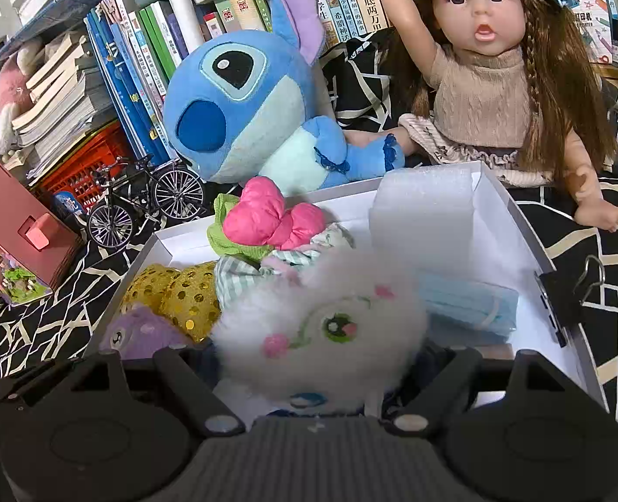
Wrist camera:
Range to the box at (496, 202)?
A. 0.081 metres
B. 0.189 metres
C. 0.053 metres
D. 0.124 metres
B.
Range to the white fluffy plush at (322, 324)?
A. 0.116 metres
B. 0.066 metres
A.
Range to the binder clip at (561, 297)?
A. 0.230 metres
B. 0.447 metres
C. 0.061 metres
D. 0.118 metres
D.
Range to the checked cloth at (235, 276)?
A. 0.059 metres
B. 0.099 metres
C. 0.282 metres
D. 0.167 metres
D.
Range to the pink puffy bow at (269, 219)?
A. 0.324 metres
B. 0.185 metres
B.
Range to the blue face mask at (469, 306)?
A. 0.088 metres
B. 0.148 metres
B.
